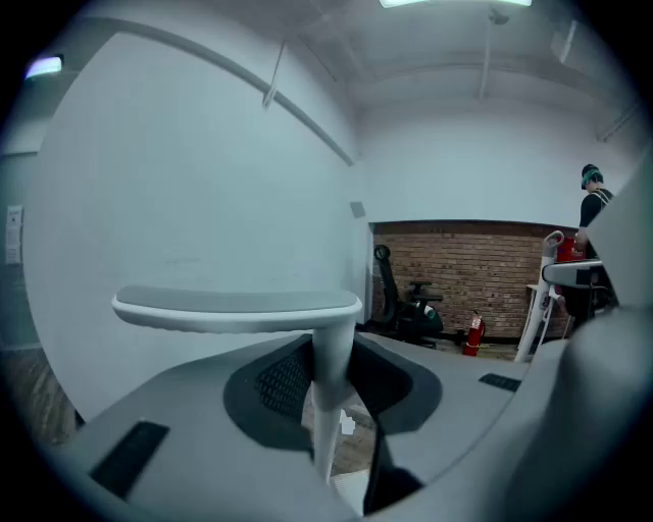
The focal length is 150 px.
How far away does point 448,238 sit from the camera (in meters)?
1.496

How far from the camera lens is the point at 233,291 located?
2.227 feet

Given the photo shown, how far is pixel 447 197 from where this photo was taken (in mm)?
1362

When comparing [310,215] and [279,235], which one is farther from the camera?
[310,215]

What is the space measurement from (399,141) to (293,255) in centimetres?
187.8

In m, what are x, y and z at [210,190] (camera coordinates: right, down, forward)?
(-0.507, -0.306, 0.541)

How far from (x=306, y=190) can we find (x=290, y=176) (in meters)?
0.181

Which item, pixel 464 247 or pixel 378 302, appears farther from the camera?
pixel 378 302

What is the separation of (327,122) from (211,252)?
142.1 centimetres

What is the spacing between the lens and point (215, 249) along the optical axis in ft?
1.957

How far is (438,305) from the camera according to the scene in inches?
62.61

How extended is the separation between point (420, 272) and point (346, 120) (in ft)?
6.629

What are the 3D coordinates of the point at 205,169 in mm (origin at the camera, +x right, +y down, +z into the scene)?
(-524, -392, 502)

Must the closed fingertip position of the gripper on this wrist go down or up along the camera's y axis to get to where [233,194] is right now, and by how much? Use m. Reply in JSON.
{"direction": "up", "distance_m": 0.370}

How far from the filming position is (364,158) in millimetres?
1736

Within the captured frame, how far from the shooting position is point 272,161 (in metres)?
0.800

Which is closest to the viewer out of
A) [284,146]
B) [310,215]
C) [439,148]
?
[284,146]

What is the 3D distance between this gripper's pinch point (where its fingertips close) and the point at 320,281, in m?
1.221

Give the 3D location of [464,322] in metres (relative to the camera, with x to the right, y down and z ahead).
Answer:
(1.641, 0.746, 1.406)

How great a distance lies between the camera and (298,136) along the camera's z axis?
0.940m

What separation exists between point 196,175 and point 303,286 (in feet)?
3.048

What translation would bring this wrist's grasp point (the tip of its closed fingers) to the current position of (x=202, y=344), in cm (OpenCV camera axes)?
(-56.7, 32.2, 41.8)

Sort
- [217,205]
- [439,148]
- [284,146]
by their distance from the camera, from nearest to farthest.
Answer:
1. [217,205]
2. [284,146]
3. [439,148]

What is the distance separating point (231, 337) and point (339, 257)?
1198 mm

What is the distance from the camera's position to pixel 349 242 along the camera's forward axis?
1.778 metres

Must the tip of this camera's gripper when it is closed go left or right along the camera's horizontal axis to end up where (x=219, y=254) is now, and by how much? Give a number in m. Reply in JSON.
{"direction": "left", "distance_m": 0.496}
